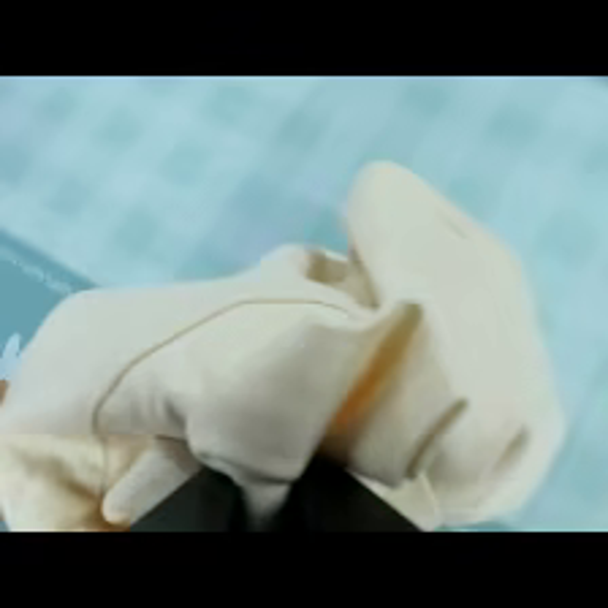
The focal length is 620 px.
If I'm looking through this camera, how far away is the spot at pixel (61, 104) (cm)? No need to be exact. 62 centimetres from the camera.
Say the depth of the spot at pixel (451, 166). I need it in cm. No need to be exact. Around 50 centimetres.
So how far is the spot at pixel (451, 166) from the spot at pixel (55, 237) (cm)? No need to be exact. roughly 36 centimetres
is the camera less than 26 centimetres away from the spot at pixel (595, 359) no
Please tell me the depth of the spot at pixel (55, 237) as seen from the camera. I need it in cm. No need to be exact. 58 centimetres, roughly.
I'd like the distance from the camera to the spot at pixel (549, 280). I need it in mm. It's roughly 458 millimetres from the lens.
